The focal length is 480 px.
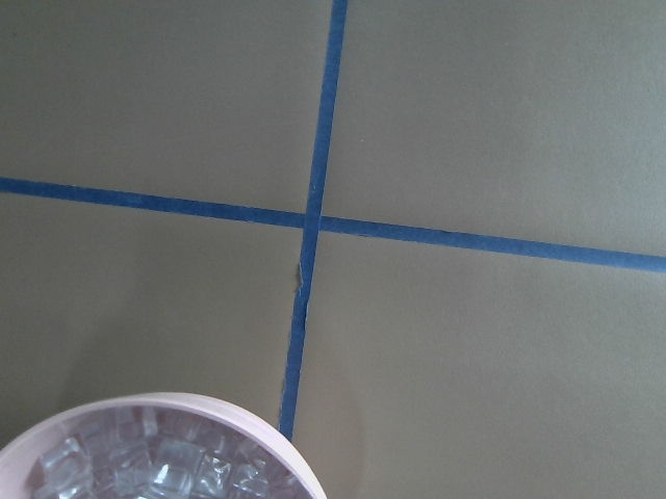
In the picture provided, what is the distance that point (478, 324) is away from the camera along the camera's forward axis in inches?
12.56

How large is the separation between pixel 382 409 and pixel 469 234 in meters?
0.130

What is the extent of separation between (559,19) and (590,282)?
176 millimetres

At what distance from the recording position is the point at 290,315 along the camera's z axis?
0.322 meters

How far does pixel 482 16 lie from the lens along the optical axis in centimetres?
32.0

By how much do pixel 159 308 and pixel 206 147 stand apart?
0.114 meters

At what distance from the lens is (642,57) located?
1.041ft

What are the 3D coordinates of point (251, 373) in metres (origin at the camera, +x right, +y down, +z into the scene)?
(-0.056, 0.084, 0.323)

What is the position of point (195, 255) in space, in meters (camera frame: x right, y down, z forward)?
(-0.094, 0.005, 0.325)

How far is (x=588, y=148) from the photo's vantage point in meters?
0.318

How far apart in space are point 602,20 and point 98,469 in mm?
418

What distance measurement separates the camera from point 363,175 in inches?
12.66

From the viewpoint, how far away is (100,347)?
1.070 ft

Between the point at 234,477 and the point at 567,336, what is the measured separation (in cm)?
22.7

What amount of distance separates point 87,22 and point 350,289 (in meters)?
0.256

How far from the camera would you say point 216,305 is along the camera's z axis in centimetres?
32.4

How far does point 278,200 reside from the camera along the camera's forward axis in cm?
32.3

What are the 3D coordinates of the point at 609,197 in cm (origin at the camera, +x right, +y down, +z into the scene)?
(18.1, -3.4, 31.7)
